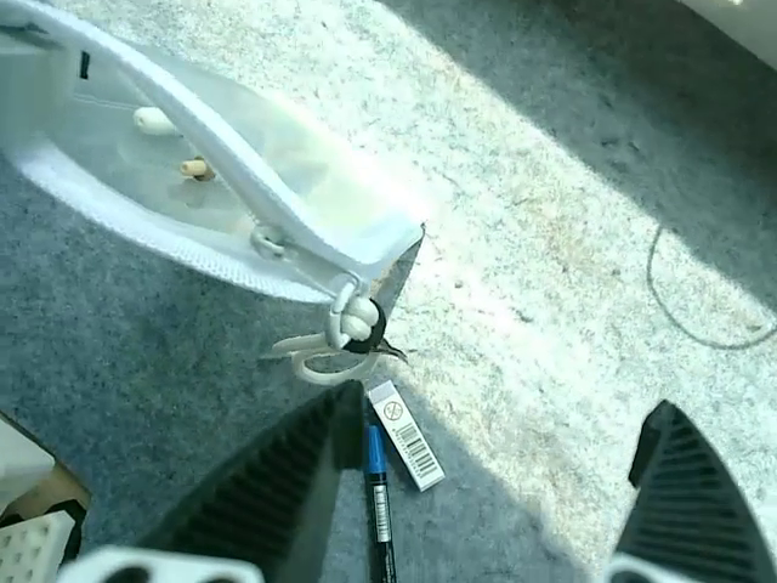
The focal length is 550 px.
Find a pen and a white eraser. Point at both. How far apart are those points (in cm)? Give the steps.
Pen: at (378, 492), depth: about 28.7 cm
White eraser: at (407, 453), depth: about 28.6 cm
Gap in the image plane: about 2.5 cm
Depth gap = 28.7 - 28.6 = 0.1 cm
Total distance = sqrt(gap in the image plane^2 + depth gap^2) = sqrt(2.5^2 + 0.1^2) = 2.5 cm
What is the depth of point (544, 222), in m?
0.346
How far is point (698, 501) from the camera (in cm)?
8.7
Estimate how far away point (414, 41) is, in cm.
37.8
